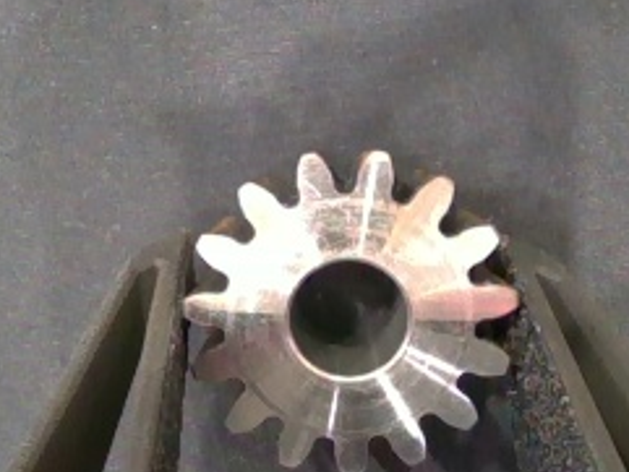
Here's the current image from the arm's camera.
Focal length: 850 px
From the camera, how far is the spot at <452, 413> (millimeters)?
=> Around 107 mm
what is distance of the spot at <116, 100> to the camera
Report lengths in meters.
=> Around 0.126 m
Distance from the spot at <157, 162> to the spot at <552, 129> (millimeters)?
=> Around 58 mm
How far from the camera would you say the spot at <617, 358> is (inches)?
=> Around 3.9 in
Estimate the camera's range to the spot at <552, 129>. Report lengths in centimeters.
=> Around 12.6 cm
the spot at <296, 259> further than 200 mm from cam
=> No
